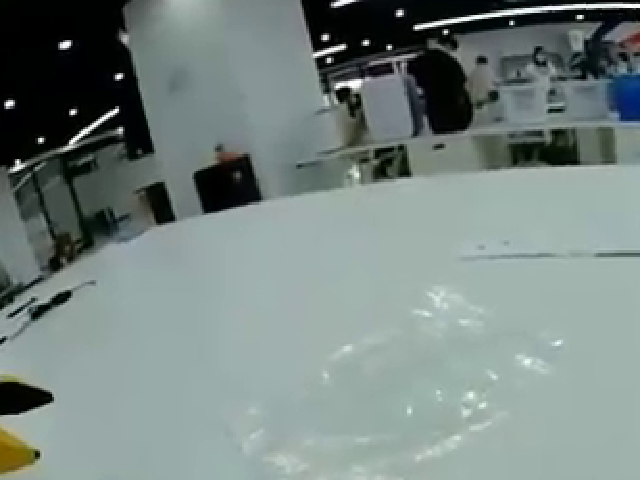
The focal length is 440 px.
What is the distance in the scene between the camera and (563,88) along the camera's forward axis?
7.003 ft

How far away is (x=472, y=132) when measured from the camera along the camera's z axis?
222.7 cm

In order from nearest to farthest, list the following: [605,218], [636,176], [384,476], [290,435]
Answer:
1. [384,476]
2. [290,435]
3. [605,218]
4. [636,176]

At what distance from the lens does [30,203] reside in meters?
5.00

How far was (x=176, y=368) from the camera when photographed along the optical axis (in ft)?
1.54

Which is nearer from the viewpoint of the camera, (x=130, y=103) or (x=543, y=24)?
(x=130, y=103)

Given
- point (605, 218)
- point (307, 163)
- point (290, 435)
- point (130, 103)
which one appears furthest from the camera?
point (130, 103)

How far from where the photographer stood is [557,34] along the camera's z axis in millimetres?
5183

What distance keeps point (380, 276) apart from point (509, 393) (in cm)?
29.9

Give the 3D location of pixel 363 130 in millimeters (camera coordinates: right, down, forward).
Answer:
(263, -707, 2763)

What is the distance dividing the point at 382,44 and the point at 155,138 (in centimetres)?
409.6

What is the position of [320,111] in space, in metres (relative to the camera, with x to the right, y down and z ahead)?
(-0.018, -0.815, 2.718)

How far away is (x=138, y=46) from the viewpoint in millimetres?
2886

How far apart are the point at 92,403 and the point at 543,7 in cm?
665.2

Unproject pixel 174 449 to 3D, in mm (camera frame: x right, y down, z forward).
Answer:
(-129, 169, 326)

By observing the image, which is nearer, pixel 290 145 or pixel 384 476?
pixel 384 476

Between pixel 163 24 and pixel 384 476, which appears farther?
pixel 163 24

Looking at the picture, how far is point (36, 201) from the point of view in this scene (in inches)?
199.69

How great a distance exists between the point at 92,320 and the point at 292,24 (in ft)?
9.81

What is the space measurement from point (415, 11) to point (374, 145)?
4222 mm

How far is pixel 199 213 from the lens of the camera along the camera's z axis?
118.11 inches

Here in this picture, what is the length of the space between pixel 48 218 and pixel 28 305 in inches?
195.28

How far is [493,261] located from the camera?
516 mm
